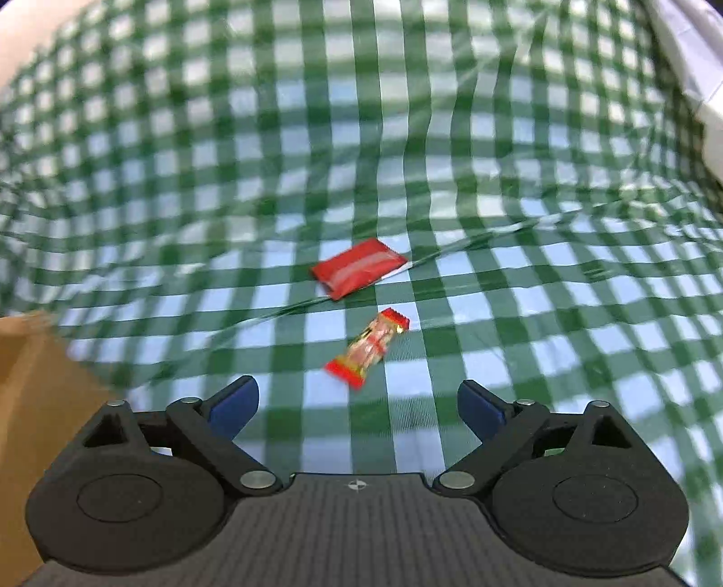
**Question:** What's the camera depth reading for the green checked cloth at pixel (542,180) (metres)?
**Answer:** 0.370 m

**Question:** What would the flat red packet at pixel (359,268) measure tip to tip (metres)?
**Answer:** 0.079 m

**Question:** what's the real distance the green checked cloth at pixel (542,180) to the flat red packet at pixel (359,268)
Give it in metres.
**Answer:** 0.275 m

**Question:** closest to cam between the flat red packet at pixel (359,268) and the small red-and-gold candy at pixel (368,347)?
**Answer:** the small red-and-gold candy

